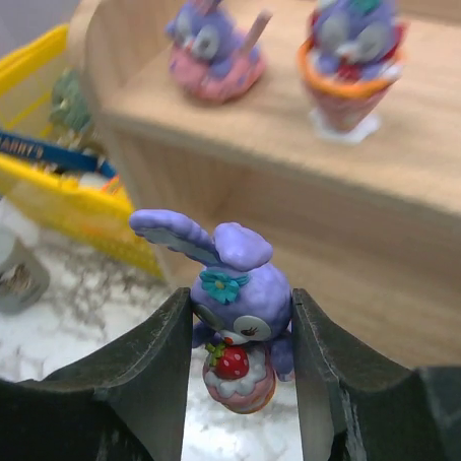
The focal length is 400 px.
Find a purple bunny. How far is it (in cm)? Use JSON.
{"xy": [354, 33], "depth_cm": 17.4}
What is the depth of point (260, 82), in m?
0.264
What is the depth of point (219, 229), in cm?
11.5
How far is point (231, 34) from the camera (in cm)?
22.2
